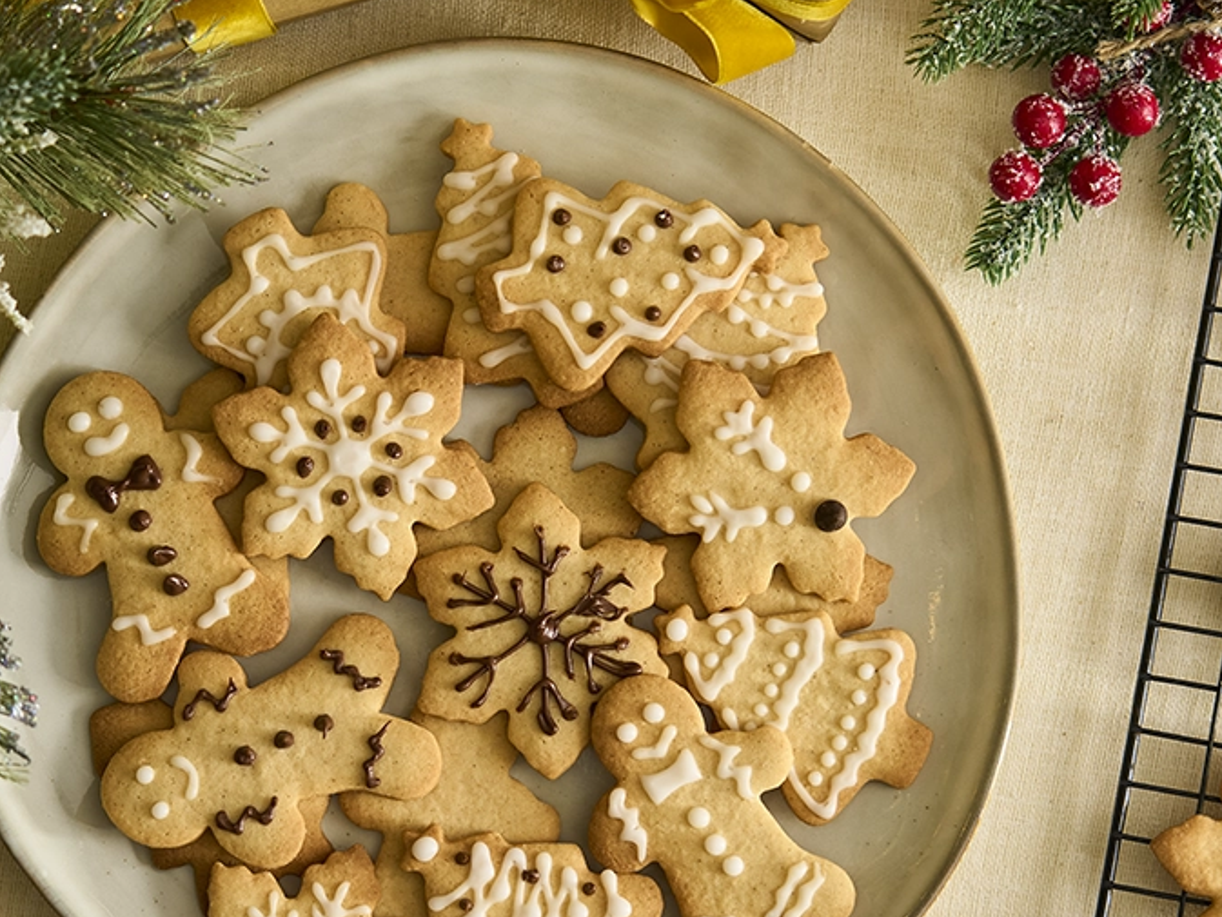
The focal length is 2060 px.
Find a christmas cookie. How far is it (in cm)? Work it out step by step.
Pixel: (269, 749)
Endpoints: (109, 812), (384, 703)
Span in the image = √((384 - 109)² + (812 - 703)²) = 296 px
Physical span ≈ 7.4 cm
Distance = focal length · physical span / span in the image = 2060 · 7.4 / 296 = 51.5 cm
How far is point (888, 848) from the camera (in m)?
0.530
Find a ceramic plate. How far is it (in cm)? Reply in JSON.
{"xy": [409, 169], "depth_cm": 52.8}
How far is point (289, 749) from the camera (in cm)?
51.5
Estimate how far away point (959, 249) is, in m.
0.531
